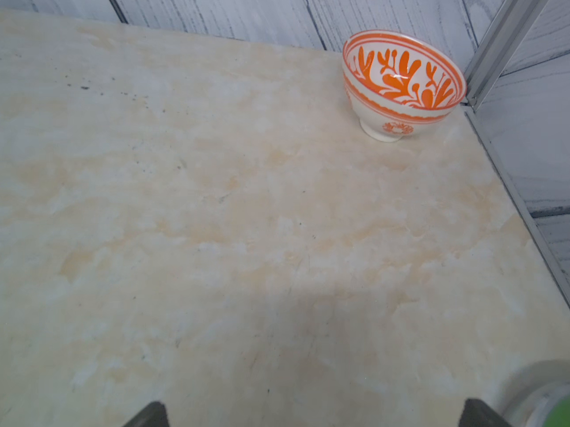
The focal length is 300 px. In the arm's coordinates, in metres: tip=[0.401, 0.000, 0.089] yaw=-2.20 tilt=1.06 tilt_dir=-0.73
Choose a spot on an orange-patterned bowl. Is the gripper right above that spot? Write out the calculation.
Orange-patterned bowl: pixel (405, 83)
Going straight down, the gripper lands at: (291, 419)
Offset right in the image ~ 0.103 m
Offset up in the image ~ 0.284 m
Image right, in the arm's axes = (cos(yaw), sin(yaw)) = (cos(-2.20), sin(-2.20)) = (-0.589, -0.808)
Image up, in the arm's axes = (-sin(yaw), cos(yaw)) = (0.808, -0.589)
Move = offset right * image right + offset up * image up = 0.103 * (-0.589, -0.808) + 0.284 * (0.808, -0.589) = (0.169, -0.251) m
New position = tip + move = (0.401, 0.000) + (0.169, -0.251) = (0.570, -0.251) m
Distance to move = sqrt(0.169**2 + (-0.251)**2) = 0.303 m
Lined up (within 0.02 m)? 0.303 >= 0.02, so no
